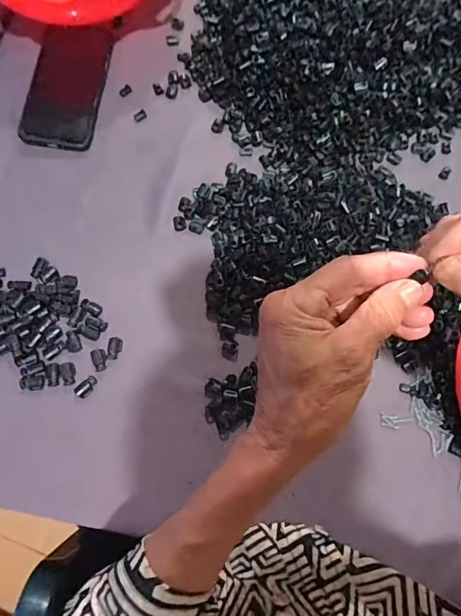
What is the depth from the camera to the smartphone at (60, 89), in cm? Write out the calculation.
Opposite edges: (80, 26), (51, 147)
Real span parallel to the image plane ≈ 13.9 cm
Apparent span = √((80 − 51)² + (147 − 26)²) = 124 px
Focal length ≈ 440 px
Depth = focal length × real span / apparent span = 440 × 13.9 / 124 = 49.3 cm
